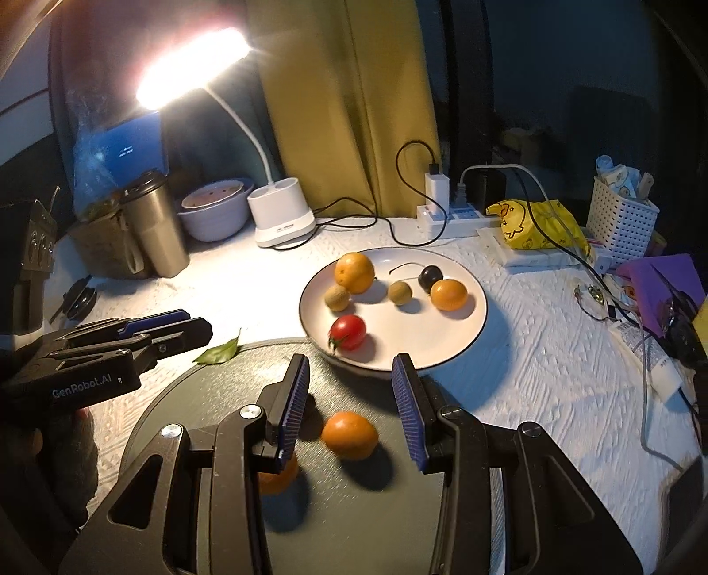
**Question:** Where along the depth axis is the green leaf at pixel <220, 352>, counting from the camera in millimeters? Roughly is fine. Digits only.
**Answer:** 253

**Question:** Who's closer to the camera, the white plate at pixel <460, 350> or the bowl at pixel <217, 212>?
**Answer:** white plate

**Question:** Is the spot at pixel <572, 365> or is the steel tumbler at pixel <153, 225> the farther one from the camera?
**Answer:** steel tumbler at pixel <153, 225>

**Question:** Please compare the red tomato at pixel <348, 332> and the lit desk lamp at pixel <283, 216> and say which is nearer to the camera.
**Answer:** red tomato

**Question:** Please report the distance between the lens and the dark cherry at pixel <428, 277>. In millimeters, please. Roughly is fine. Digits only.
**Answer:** 274

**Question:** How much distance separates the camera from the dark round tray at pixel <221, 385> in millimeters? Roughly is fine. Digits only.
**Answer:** 223

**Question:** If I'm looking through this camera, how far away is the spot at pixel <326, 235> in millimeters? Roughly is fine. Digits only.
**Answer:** 426

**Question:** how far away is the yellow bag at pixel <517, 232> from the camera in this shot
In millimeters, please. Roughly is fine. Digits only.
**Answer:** 296

